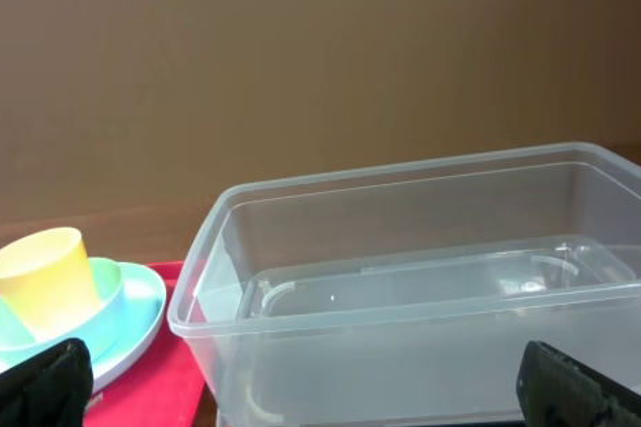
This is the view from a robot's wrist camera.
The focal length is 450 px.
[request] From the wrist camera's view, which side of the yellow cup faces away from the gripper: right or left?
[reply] left
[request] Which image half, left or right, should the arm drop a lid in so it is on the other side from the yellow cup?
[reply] right
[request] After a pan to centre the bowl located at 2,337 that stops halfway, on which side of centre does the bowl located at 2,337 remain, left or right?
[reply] left
